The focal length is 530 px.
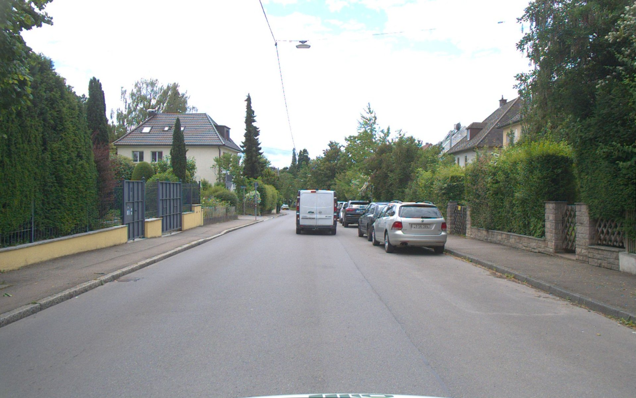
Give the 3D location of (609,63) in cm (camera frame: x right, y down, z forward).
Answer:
(589, -259, 1101)

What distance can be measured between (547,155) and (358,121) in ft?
134

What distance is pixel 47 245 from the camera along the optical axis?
1177 centimetres

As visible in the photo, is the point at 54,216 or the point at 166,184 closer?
the point at 54,216

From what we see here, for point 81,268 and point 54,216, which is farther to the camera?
point 54,216

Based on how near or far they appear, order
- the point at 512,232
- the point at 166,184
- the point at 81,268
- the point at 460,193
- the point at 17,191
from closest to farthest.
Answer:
1. the point at 17,191
2. the point at 81,268
3. the point at 512,232
4. the point at 166,184
5. the point at 460,193

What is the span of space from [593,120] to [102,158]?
40.8 feet

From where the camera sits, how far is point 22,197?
10.8 meters

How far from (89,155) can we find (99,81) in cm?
303

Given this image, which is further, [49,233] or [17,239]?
[49,233]

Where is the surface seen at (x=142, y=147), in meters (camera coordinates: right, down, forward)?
(-20.47, -5.21, 60.56)

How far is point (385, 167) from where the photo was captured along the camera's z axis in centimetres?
3579

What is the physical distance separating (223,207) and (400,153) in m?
13.1

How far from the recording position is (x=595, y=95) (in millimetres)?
11989

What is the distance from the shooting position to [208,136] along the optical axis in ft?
201

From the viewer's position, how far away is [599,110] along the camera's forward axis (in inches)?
408

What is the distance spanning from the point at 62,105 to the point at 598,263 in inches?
497

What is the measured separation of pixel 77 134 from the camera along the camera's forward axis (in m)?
13.5

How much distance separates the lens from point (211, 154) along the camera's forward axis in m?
60.4

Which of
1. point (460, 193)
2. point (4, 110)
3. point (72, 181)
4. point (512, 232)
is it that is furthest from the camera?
point (460, 193)

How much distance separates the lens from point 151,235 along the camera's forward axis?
19439mm

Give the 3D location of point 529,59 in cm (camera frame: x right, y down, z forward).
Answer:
(428, -269, 1113)

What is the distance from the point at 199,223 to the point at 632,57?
21.8 m
